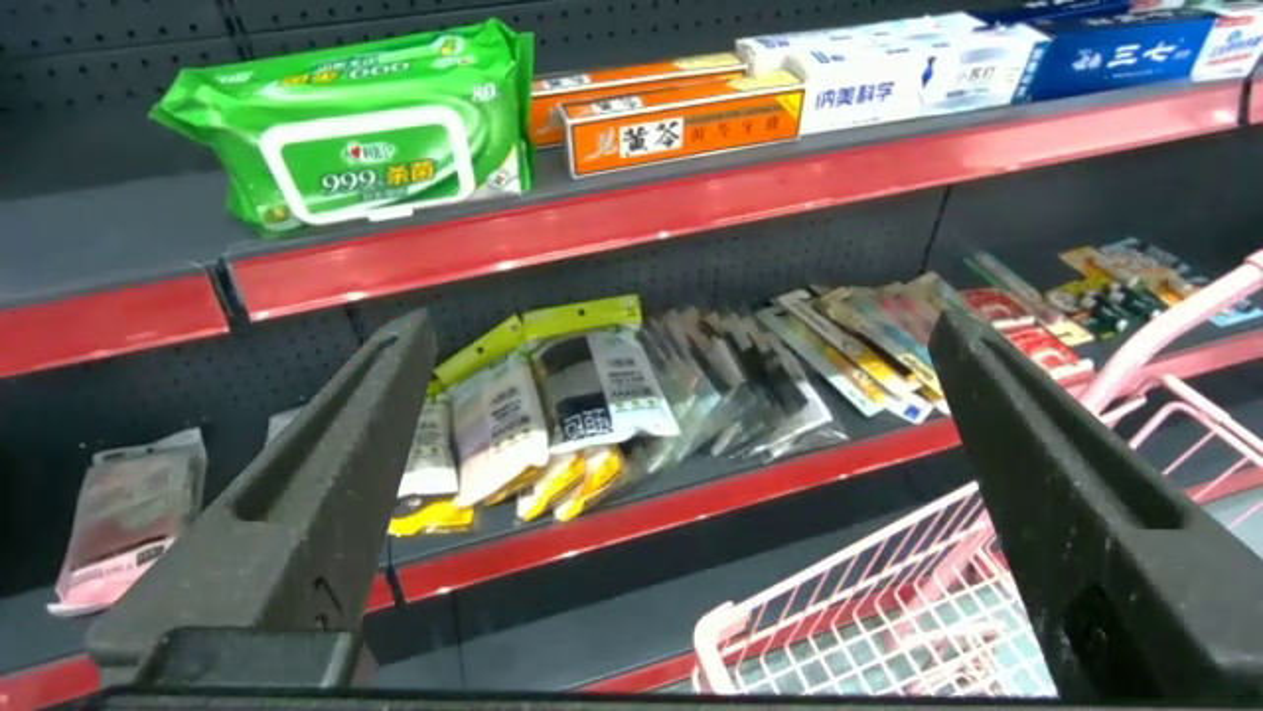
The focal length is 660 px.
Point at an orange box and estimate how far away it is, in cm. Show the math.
Position in the image: (685, 121)
Endpoints: (567, 142), (801, 103)
Apparent size = √((801 - 567)² + (142 - 103)²) = 237 px
Physical size ≈ 17.8 cm
Depth = focal length × physical size / apparent size = 660 × 17.8 / 237 = 49.6 cm
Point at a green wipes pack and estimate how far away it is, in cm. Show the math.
Position in the image: (362, 131)
Endpoints: (337, 51), (364, 218)
Apparent size = √((364 - 337)² + (218 - 51)²) = 169 px
Physical size ≈ 10.0 cm
Depth = focal length × physical size / apparent size = 660 × 10.0 / 169 = 39.1 cm
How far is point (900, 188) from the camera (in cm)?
51.9
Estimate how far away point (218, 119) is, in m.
0.360
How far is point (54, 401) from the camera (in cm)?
76.6
